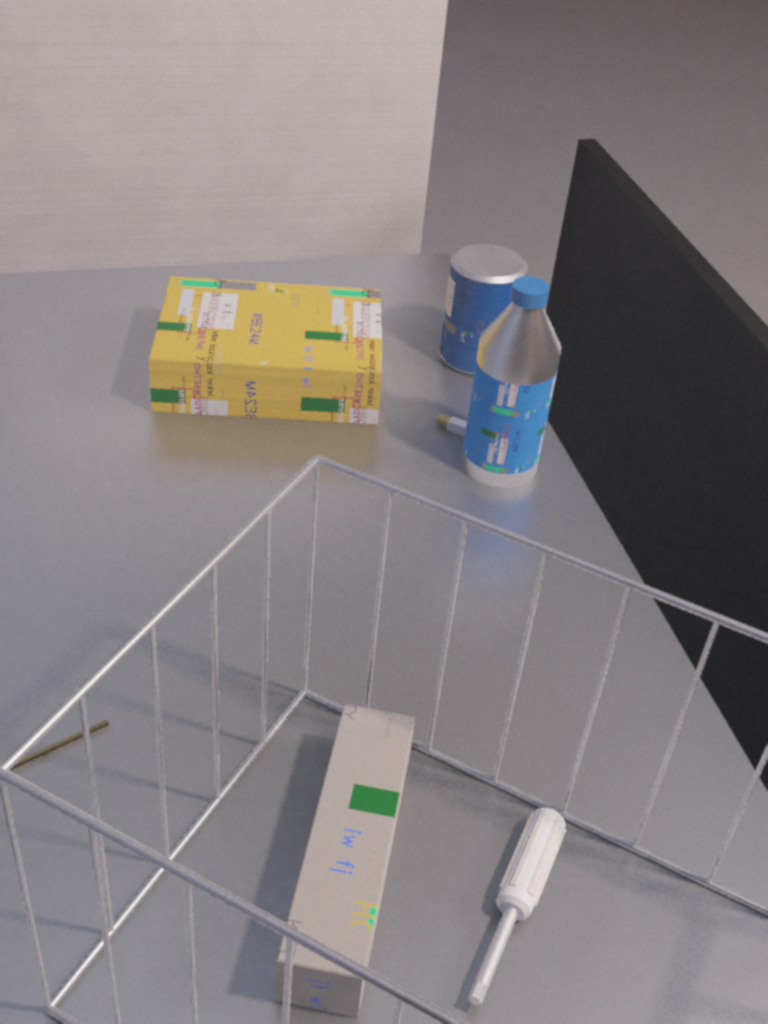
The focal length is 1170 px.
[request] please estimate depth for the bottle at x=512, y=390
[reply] 966 mm
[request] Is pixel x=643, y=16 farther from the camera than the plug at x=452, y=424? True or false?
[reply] True
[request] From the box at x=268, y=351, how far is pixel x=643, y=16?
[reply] 3657 mm
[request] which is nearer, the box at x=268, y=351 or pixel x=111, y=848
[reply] Pixel x=111, y=848
